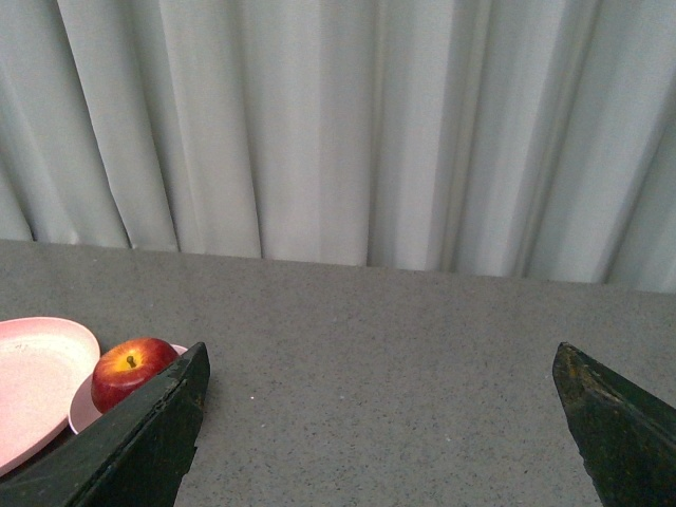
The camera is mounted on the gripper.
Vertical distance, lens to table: 36 centimeters
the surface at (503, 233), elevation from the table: 6 centimeters
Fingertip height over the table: 29 centimeters
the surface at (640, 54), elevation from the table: 31 centimeters
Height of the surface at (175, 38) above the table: 33 centimeters
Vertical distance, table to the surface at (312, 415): 0 centimeters
